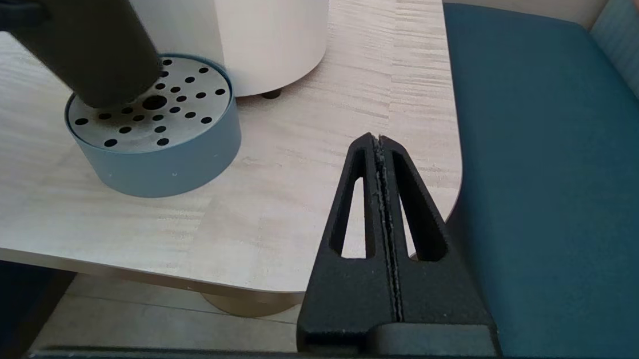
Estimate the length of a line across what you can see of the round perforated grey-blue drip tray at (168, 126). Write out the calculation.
Physical size ≈ 11.2 cm
Edges: (89, 160), (234, 99)
Size in the image = √((234 − 89)² + (160 − 99)²) = 157 px
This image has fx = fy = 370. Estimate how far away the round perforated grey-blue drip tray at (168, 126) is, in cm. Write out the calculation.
Depth = focal length × physical size ÷ size in the image = 370 × 11.2 ÷ 157 = 26.4 cm
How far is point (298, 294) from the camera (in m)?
0.247
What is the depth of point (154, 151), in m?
0.251
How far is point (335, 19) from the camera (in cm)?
49.6
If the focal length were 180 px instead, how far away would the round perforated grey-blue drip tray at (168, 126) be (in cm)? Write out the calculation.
Depth = focal length × physical size ÷ size in the image = 180 × 11.2 ÷ 157 = 12.8 cm
